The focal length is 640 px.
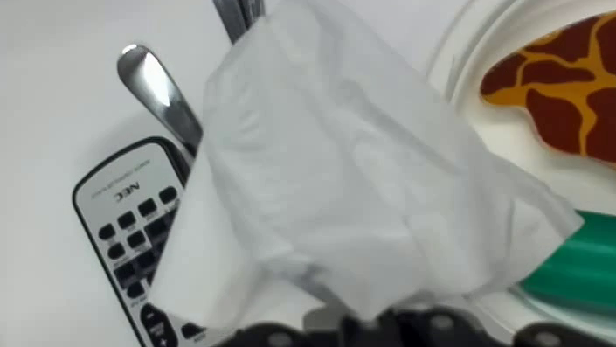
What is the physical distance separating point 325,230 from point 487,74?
11.7cm

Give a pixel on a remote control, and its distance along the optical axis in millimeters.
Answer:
(134, 232), 245 millimeters

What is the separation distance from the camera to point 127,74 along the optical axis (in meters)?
0.28

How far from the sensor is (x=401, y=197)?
0.465 feet

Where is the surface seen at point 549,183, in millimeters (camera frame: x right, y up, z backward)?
(85, -4, -237)

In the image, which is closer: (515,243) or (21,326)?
(515,243)

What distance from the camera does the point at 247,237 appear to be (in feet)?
0.47

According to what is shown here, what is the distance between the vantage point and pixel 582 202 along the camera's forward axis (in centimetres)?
23.4

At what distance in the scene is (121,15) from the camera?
277 millimetres

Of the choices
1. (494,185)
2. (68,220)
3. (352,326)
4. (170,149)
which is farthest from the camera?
(68,220)

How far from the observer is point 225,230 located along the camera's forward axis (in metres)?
0.15

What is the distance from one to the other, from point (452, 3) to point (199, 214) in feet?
0.46

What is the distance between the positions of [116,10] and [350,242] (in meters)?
0.19

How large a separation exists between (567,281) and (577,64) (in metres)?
0.07

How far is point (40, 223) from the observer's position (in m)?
0.28

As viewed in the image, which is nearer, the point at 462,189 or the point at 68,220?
the point at 462,189

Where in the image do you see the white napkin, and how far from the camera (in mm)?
(350, 151), 143 mm

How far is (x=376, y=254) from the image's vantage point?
140mm

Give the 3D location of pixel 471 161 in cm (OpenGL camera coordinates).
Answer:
(3.6, 0.2, -14.7)
